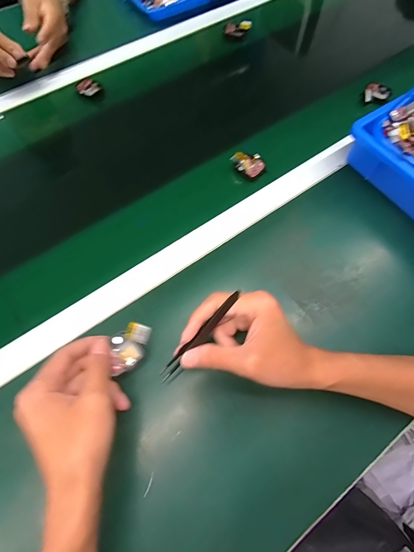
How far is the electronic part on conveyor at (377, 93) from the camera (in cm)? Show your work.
Edges: (363, 93), (391, 93)
True size ≈ 5.1 cm
Size in pixels = 391 - 363 = 28 px
Focal length ≈ 290 px
Distance from the camera = focal length * true size / size in pixels = 290 * 5.1 / 28 = 52.8 cm
